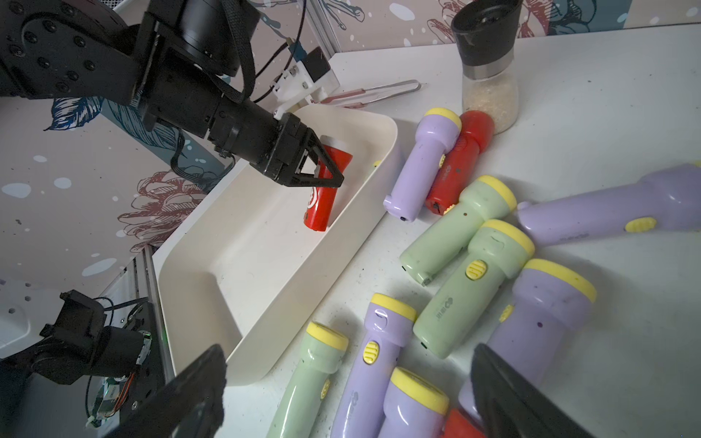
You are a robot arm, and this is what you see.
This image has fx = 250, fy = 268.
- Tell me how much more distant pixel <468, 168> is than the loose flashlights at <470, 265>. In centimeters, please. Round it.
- 7 cm.
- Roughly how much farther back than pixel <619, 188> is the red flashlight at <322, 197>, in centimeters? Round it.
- 14 cm.
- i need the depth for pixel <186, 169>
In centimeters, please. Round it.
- 64 cm.
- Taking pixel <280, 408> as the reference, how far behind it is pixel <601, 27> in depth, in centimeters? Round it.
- 12 cm.
